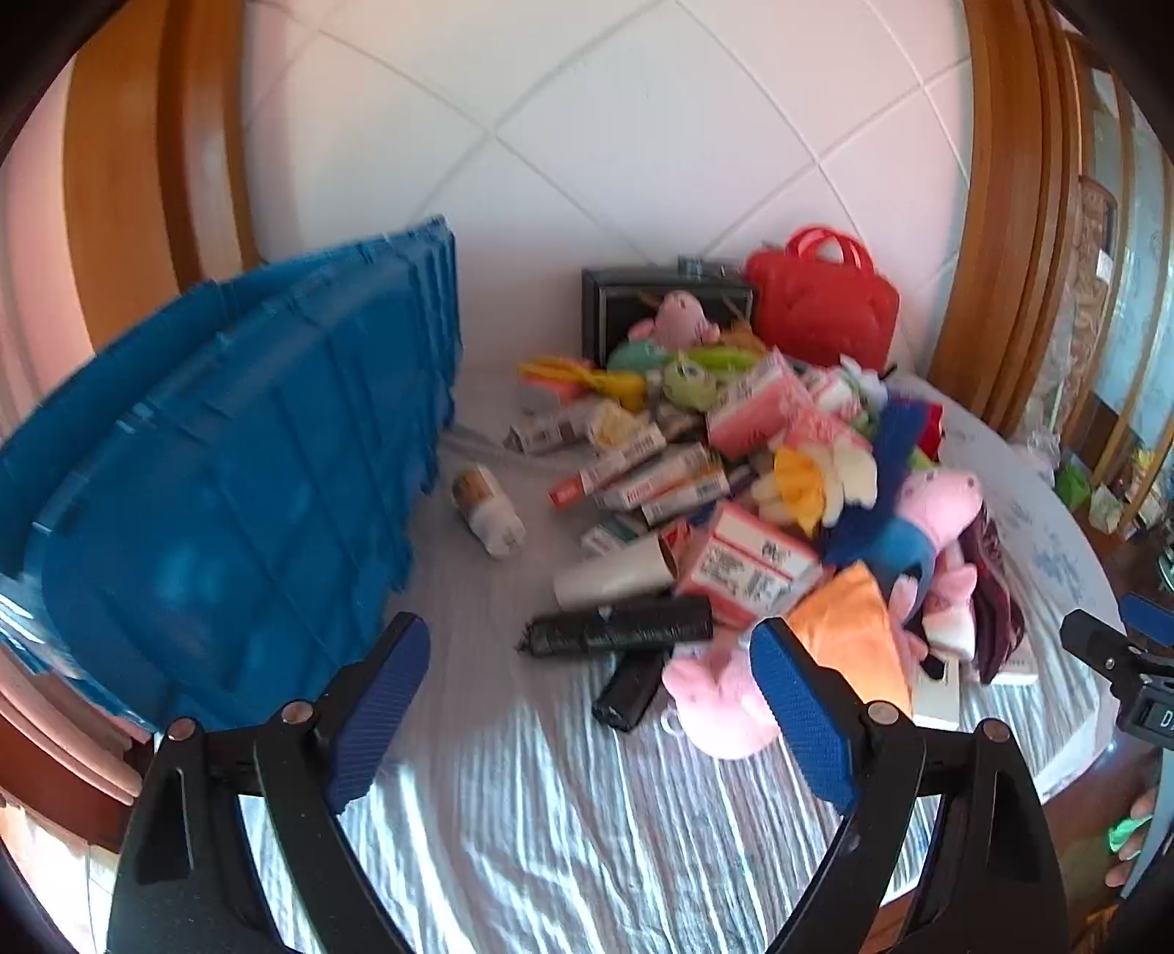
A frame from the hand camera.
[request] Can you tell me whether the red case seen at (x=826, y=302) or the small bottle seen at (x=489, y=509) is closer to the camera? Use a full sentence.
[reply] For the red case seen at (x=826, y=302) versus the small bottle seen at (x=489, y=509), closer to the camera is the small bottle.
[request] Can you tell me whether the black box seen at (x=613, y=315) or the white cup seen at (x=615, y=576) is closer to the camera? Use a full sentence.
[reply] For the black box seen at (x=613, y=315) versus the white cup seen at (x=615, y=576), closer to the camera is the white cup.
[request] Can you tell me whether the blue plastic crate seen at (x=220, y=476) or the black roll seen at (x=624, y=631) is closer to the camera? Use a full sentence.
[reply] For the blue plastic crate seen at (x=220, y=476) versus the black roll seen at (x=624, y=631), closer to the camera is the blue plastic crate.
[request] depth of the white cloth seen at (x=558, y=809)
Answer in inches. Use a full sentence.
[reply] Along the camera's viewing axis, the white cloth seen at (x=558, y=809) is 10.8 in out.
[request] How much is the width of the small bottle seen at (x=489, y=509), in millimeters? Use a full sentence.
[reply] Width-wise, the small bottle seen at (x=489, y=509) comes in at 54 mm.
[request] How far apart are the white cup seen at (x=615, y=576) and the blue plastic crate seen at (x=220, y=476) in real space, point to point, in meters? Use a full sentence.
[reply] Measured in 3D, the distance from the white cup seen at (x=615, y=576) to the blue plastic crate seen at (x=220, y=476) is 0.310 m.
